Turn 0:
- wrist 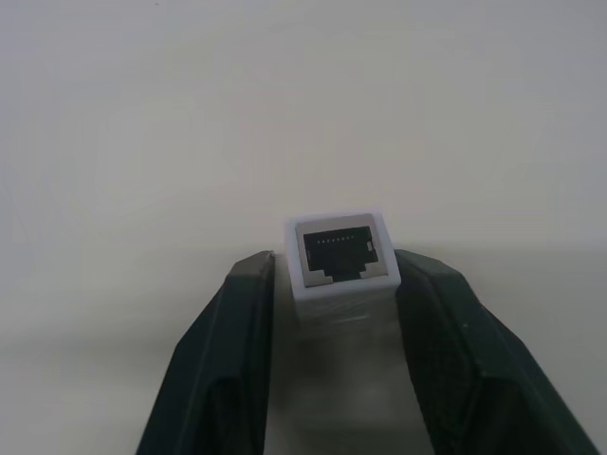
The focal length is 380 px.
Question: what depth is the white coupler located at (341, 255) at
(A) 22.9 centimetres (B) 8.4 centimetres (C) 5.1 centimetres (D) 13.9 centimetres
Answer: B

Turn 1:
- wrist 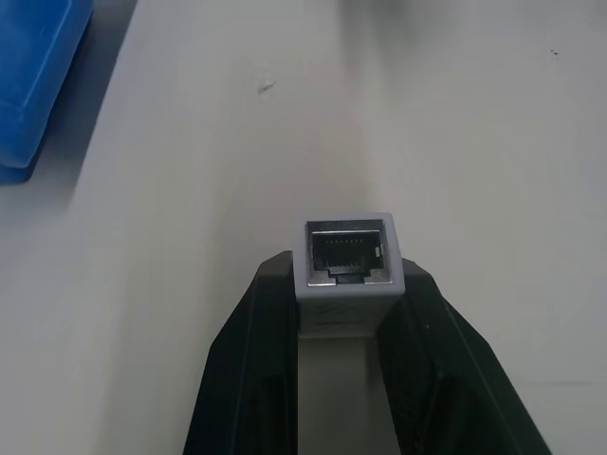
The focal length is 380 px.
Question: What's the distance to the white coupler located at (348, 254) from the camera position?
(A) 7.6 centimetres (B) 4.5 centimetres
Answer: A

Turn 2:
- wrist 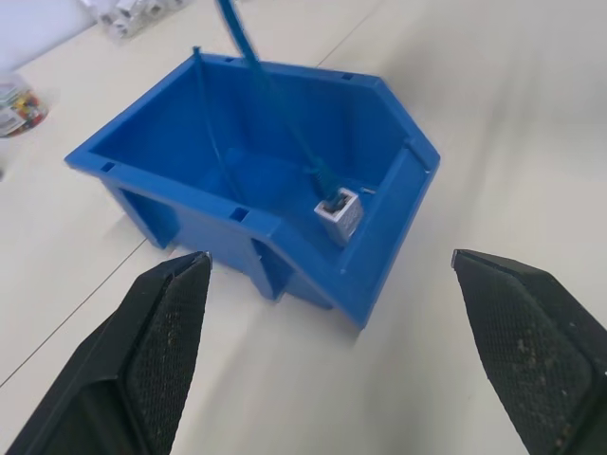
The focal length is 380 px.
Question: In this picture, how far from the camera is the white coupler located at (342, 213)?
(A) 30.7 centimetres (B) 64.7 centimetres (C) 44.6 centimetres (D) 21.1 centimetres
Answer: D

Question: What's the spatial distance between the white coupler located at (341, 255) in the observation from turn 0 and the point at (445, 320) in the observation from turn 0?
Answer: 2.6 centimetres.

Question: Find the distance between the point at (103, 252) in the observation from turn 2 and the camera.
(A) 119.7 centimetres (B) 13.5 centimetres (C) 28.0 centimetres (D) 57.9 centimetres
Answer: C

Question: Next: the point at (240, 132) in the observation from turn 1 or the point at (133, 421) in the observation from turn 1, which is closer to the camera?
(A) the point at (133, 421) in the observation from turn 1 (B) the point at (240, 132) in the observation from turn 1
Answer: A

